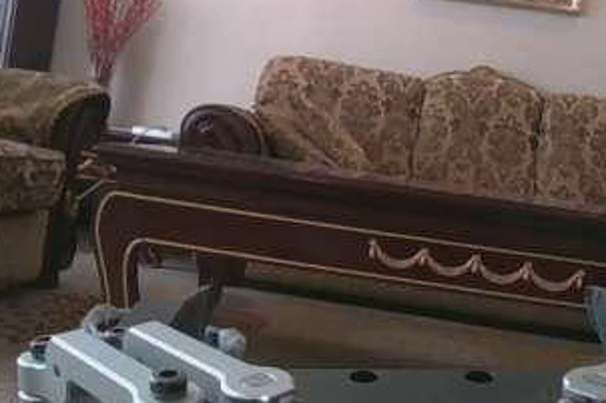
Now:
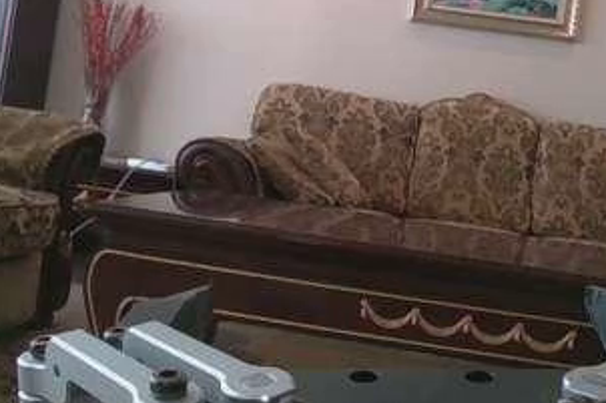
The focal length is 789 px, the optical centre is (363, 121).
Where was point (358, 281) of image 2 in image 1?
[365, 222]
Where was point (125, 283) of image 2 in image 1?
[132, 223]
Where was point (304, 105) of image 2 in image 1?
[307, 76]
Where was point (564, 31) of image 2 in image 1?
[568, 4]
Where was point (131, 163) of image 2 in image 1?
[136, 131]
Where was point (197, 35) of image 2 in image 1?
[201, 9]
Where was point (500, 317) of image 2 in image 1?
[509, 257]
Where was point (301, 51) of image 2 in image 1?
[305, 25]
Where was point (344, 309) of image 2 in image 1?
[352, 251]
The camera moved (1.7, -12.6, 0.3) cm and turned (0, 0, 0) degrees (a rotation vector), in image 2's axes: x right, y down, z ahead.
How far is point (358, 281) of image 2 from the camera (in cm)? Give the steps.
In image 1: (365, 222)
Lens distortion: small
Corrected for the turn = (365, 222) rotated by (0, 0, 0) degrees = (365, 222)
Parallax in y = 222 - 281 = -59 px
Pixels from centre = 222 - 121 = 101 px
Depth = (focal length × move down - pixels from centre × move ahead) / parallax = (789 × (-12.6) - 101 × 0.3) / (-59) = (-9941.4 - 30.3) / (-59) = -9971.7 / (-59) = 169.0 cm
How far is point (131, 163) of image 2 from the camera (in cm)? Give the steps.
In image 1: (136, 131)
Lens distortion: small
Corrected for the turn = (136, 131) rotated by (0, 0, 0) degrees = (136, 131)
Parallax in y = 131 - 163 = -32 px
Pixels from centre = 131 - 121 = 10 px
Depth = (focal length × move down - pixels from centre × move ahead) / parallax = (789 × (-12.6) - 10 × 0.3) / (-32) = (-9941.4 - 3) / (-32) = -9944.4 / (-32) = 310.8 cm
